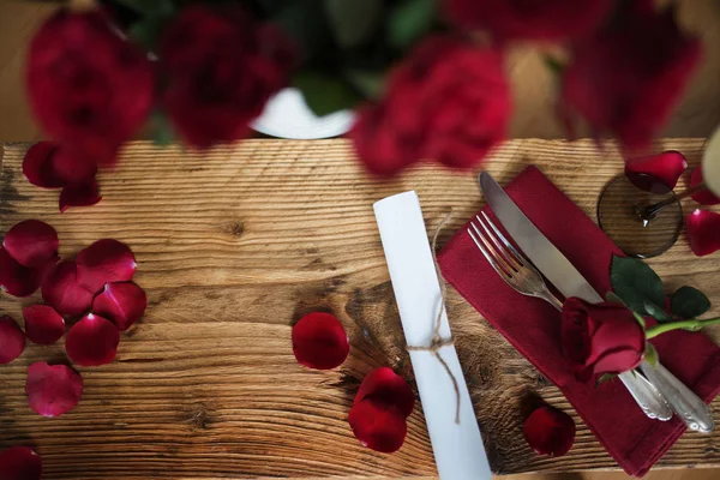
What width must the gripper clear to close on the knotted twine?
3.2 centimeters
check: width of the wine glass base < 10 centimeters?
yes
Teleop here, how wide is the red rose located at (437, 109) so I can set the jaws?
7.2 centimeters
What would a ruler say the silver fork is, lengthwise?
20.1 centimeters
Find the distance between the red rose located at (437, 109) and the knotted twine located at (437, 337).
29.1 centimeters
